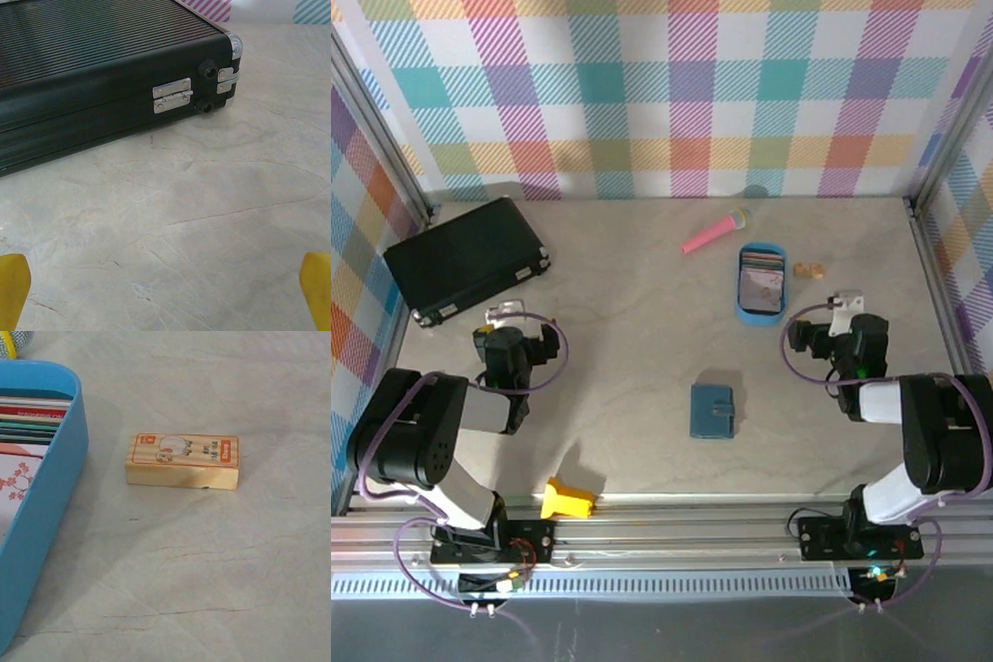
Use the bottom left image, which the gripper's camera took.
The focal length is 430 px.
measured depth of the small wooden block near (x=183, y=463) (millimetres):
231
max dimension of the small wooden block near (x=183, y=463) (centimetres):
6.0
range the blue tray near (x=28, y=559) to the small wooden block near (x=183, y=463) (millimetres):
100
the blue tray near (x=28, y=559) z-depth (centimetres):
18.6
